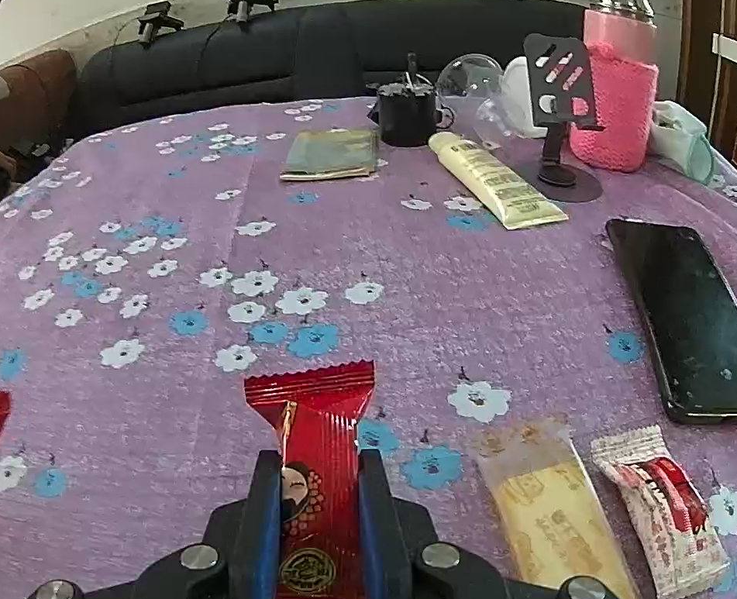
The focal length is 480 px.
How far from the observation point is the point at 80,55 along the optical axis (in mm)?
1462

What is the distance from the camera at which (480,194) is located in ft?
1.129

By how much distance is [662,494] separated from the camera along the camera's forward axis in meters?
0.138

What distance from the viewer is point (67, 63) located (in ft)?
4.682

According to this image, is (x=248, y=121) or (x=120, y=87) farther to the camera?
(x=120, y=87)

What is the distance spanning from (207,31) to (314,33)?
358 millimetres

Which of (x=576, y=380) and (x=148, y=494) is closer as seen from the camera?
(x=148, y=494)

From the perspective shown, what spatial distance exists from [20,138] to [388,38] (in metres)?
1.220

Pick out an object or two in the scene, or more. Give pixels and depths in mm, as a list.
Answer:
- black phone (693, 321): 218 mm
- white-and-red packet (662, 514): 131 mm
- beige packet (550, 514): 148 mm
- phone stand (558, 127): 355 mm
- black cup (407, 115): 436 mm
- cream tube (496, 181): 336 mm

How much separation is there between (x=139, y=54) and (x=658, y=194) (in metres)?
1.554

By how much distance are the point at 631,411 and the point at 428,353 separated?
0.337 ft

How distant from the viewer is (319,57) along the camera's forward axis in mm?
1272

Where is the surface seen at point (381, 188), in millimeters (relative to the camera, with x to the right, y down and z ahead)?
(11, -88, 371)

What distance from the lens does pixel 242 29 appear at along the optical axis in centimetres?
127.3

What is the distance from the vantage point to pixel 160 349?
0.784 feet

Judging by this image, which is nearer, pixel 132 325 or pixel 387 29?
pixel 132 325

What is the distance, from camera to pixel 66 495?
167 millimetres

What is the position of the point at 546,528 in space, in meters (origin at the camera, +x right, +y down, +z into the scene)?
(0.064, 0.077, 0.144)
